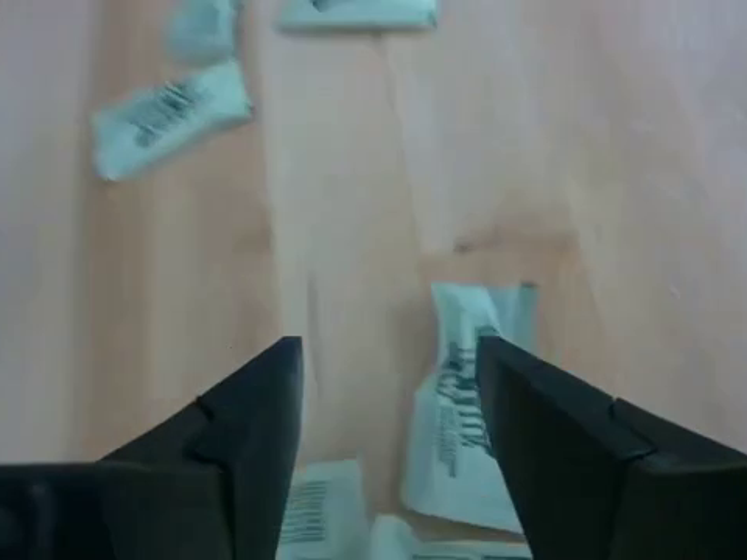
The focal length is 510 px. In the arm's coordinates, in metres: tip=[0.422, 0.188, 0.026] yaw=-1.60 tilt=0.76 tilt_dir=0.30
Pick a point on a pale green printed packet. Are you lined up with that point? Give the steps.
Pale green printed packet: pixel (396, 537)
Going straight down, the gripper lands at: (425, 383)
Gap right in the image ≈ -0.008 m
Gap up in the image ≈ -0.037 m
Image right, in the arm's axes = (cos(yaw), sin(yaw)) = (cos(-1.60), sin(-1.60)) = (-0.029, -1.000)
Image up, in the arm's axes = (-sin(yaw), cos(yaw)) = (1.000, -0.029)
Move = gap right × image right + gap up × image up = -0.008 × (-0.029, -1.000) + (-0.037) × (1.000, -0.029) = (-0.037, 0.009) m
Target = tip + move = (0.422, 0.188) + (-0.037, 0.009) = (0.385, 0.197) m
Length of the move = √((-0.037)² + 0.009²) = 0.038 m
Lined up (within 0.02 m)? 0.038 ≥ 0.02, so no
